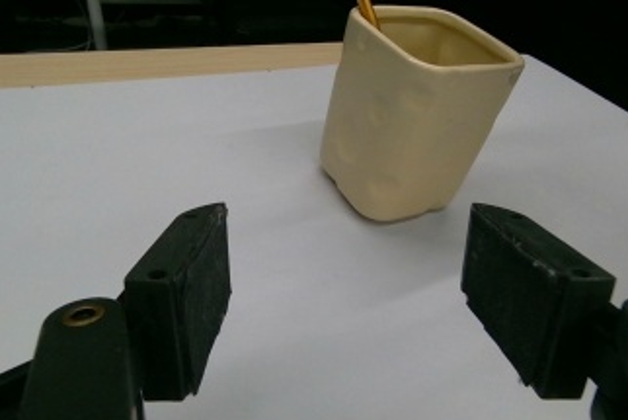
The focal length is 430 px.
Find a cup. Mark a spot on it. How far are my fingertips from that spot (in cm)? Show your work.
Where the fingertips would meet: pixel (357, 242), depth ≈ 11.2 cm
Cup: pixel (428, 75), depth ≈ 20.5 cm
Forward = object depth − fingertip depth = 20.5 − 11.2 = 9.3 cm
Right of the fingertips ≈ 4.2 cm
Down from the fingertips ≈ -7.9 cm
Total distance = √(forward² + right² + down²) = √(9.3² + 4.2² + (-7.9)²) = 12.9 cm
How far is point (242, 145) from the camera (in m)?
0.320
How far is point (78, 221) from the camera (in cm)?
24.0
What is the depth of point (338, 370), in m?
0.204
